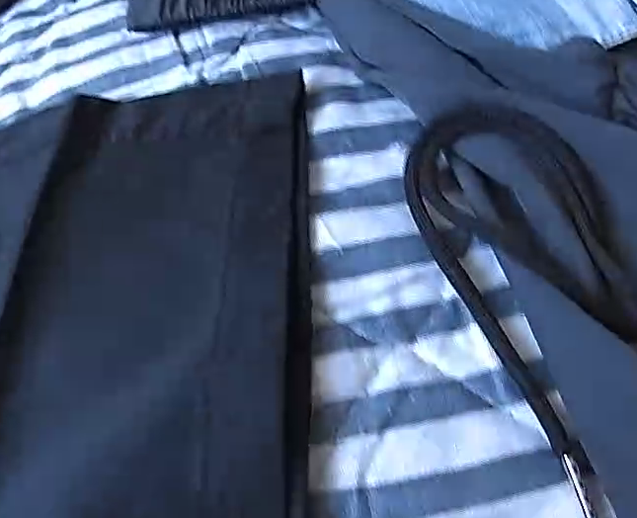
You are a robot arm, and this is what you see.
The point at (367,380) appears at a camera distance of 14 centimeters.
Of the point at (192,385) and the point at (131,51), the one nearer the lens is the point at (192,385).
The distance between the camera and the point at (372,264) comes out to 16 centimeters.
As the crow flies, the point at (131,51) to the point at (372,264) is 14 centimeters.
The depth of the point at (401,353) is 15 centimeters.
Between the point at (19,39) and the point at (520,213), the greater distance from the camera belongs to the point at (19,39).
